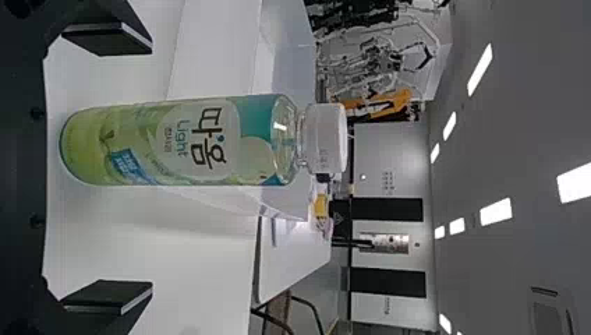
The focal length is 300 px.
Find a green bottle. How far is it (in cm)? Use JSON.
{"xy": [180, 143], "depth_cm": 16.7}
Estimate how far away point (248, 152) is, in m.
0.160
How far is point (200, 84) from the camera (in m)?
0.284
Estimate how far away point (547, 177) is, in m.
3.284
